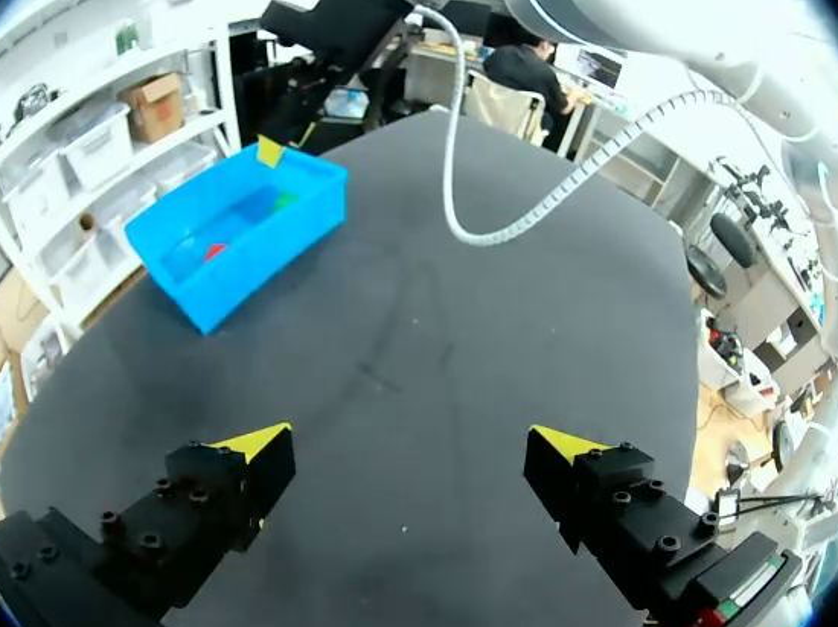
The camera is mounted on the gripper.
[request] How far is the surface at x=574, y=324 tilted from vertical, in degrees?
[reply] 90 degrees.
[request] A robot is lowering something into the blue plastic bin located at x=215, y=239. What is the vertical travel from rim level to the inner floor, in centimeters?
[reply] 6.9 cm.
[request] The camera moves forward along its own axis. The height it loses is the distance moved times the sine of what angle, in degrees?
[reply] 53 degrees.
